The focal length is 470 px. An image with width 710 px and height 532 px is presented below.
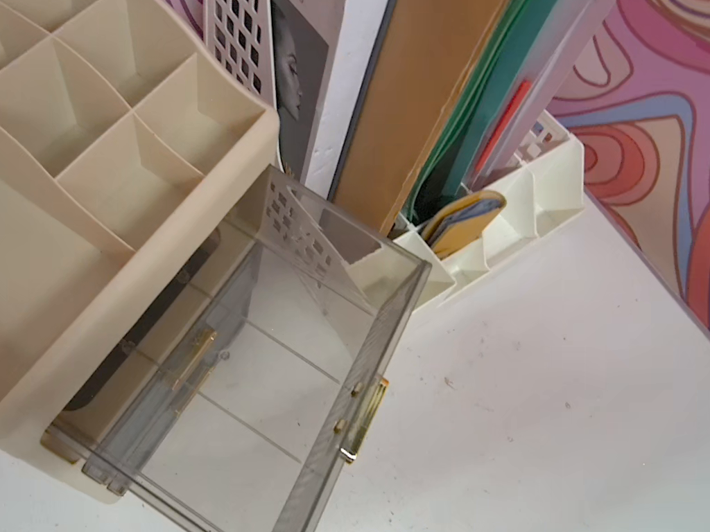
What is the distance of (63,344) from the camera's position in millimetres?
169

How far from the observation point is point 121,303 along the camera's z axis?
188mm

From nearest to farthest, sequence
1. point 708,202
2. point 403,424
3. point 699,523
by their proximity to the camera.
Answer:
point 403,424
point 699,523
point 708,202

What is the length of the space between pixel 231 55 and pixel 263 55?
6.1 cm

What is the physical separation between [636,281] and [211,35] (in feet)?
1.800

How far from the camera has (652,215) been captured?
0.709m

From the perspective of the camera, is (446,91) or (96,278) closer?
(96,278)

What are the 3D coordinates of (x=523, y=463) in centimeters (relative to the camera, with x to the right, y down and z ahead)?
(15.6, 18.1, 48.0)

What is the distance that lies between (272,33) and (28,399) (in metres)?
0.321

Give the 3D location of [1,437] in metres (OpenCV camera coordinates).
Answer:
(-0.138, 0.063, 0.154)

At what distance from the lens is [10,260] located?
199 millimetres

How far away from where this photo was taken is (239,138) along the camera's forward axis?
26.9 cm

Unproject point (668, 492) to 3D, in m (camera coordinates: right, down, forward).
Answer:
(0.294, 0.208, 0.509)

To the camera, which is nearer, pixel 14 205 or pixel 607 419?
pixel 14 205

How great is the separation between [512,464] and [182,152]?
408mm

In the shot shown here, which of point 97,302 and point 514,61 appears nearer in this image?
point 97,302

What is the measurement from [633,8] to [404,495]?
60.0 centimetres

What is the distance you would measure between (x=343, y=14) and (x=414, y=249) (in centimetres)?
21.8

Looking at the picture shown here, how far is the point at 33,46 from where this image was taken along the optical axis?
0.669ft

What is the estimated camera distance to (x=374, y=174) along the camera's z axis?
1.415 feet

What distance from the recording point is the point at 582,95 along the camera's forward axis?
74.1 centimetres

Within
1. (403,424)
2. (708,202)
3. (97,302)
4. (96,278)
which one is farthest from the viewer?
(708,202)

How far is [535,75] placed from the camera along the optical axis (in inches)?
16.47
